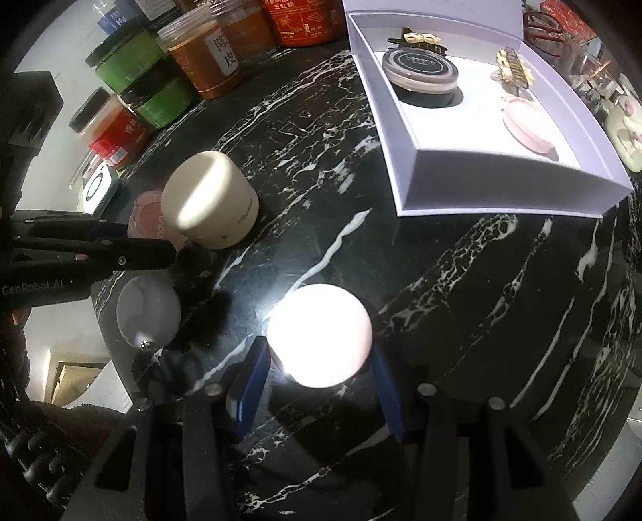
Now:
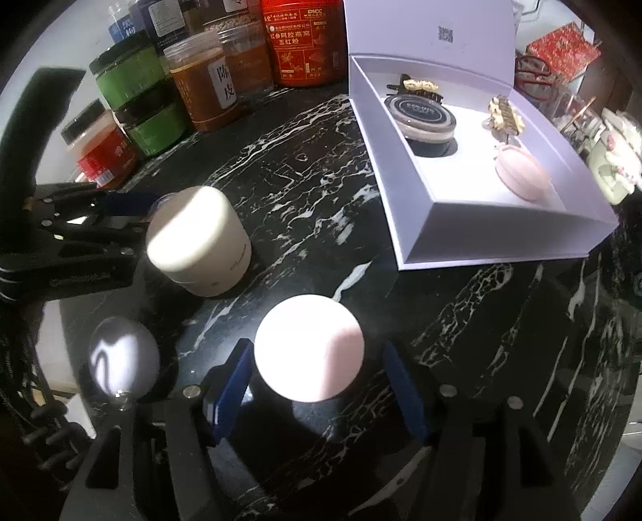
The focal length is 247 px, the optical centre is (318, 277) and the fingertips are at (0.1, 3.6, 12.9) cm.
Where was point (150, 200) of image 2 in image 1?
[163, 170]
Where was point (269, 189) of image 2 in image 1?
[274, 146]
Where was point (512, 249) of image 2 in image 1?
[516, 200]
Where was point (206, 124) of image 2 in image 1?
[212, 92]
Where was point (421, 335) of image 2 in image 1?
[418, 279]
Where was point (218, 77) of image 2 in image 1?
[216, 47]
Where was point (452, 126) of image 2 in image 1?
[454, 77]
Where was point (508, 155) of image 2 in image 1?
[516, 107]
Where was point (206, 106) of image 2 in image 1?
[209, 75]
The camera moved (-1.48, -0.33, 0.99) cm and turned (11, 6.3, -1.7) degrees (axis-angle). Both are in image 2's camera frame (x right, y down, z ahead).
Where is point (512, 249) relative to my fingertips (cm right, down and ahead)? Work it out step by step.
Match in image 1: (516, 200)
Lens distortion: significant, but it mostly cancels in the depth
Corrected for the turn = (516, 200) rotated by (-11, -6.3, 1.7) degrees = (470, 258)
Parallax in x = 470 - 512 = -42 px
Pixels from centre = 470 - 318 = 152 px
Depth = (focal length * move right - pixels from centre * move ahead) / parallax = (247 * (-1.48) - 152 * 0.99) / (-42) = (-365.56 - 150.48) / (-42) = -516.04 / (-42) = 12.3 cm
Right of the camera ≈ 12.6 cm
Down from the camera ≈ -1.8 cm
From the fingertips = (right, down, depth) - fingertips = (12.6, -1.8, 12.3) - (0.1, 3.6, 12.9) = (12.5, -5.4, -0.6) cm
Would closing now pinch that exact spot? no
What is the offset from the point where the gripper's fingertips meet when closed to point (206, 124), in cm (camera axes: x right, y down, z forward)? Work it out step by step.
Match in image 1: (212, 92)
Lens distortion: too large to triangulate
Depth ≈ 21.8 cm
Right of the camera ≈ -12.6 cm
Down from the camera ≈ -17.2 cm
From the fingertips = (right, down, depth) - fingertips = (-12.6, -17.2, 21.8) - (0.1, 3.6, 12.9) = (-12.7, -20.8, 8.9) cm
Would closing now pinch that exact spot? no
